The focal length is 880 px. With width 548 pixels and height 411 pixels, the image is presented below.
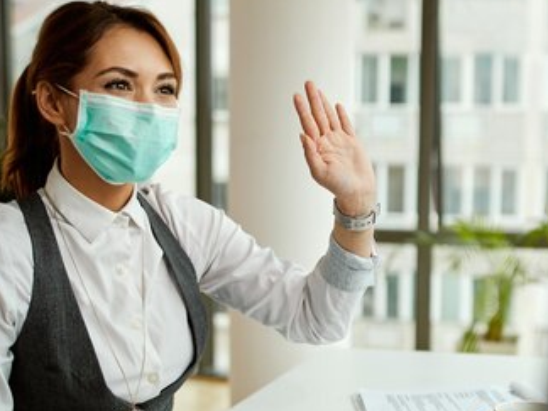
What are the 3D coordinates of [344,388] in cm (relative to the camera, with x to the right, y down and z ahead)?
(13, 34, 163)

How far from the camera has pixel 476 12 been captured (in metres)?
4.50

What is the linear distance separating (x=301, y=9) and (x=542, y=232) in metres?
1.52

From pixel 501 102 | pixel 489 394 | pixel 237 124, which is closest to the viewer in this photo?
pixel 489 394

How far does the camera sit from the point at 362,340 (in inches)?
190

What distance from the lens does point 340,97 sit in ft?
12.1

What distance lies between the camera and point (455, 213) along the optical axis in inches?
181

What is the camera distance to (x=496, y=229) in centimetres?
427

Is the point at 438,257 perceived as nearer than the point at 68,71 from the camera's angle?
No

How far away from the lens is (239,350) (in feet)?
12.4

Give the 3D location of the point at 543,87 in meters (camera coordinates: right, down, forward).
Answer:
(1.37, -0.61, 4.40)

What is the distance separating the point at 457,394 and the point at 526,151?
318 centimetres

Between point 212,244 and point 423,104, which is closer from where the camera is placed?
point 212,244

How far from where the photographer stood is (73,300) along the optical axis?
1.39 meters

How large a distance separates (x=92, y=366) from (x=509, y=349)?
320cm

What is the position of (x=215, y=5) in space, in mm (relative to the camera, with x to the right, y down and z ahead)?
(-313, -1093, 4966)

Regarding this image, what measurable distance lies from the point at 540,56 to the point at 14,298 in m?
3.64

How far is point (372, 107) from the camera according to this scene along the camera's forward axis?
4.70 metres

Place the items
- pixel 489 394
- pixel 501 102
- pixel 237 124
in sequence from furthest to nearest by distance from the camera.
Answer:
pixel 501 102 → pixel 237 124 → pixel 489 394

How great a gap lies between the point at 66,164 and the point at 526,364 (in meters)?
1.02

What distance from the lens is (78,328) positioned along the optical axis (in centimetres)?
138

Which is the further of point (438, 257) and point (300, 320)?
point (438, 257)

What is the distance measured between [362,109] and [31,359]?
3544mm
